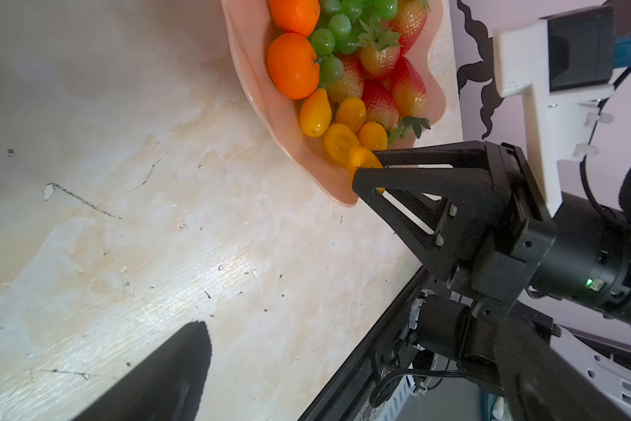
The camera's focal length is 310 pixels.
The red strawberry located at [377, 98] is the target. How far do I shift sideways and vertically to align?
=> right 2.7 cm and up 1.5 cm
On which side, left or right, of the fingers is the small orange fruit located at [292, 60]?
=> left
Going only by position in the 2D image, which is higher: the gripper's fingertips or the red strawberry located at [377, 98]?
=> the red strawberry located at [377, 98]
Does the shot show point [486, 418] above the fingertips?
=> no
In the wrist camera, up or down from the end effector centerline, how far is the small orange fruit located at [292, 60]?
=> up 5.5 cm
